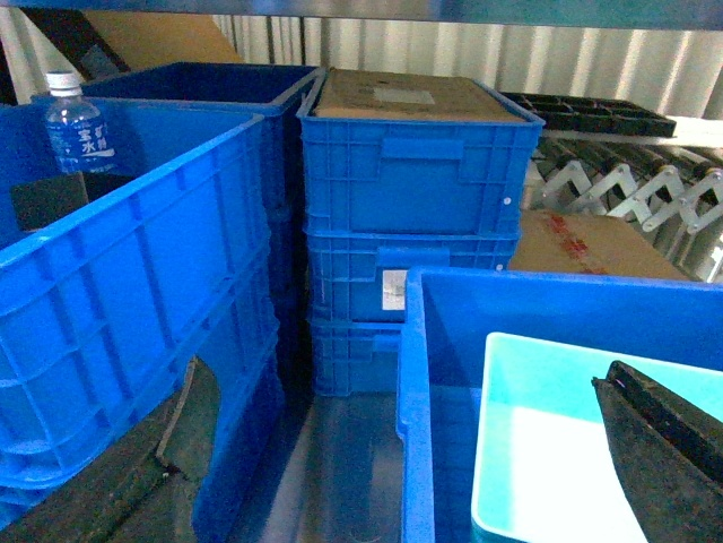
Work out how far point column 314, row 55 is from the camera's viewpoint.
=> Its depth is about 1486 mm.
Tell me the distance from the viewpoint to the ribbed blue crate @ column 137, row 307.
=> That's 358 mm.
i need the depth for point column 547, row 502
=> The camera is 455 mm from point column 547, row 502.
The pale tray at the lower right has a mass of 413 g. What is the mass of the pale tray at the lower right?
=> The mass of the pale tray is 413 g.
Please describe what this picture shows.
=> The picture shows several blue plastic crates, some of them stacked, along with a clear plastic bottle at the upper left, a pale tray inside a blue crate at the lower right, and dark gripper fingers at the lower edges.
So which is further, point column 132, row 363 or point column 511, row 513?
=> It's point column 511, row 513.
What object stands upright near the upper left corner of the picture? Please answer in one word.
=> Bottle
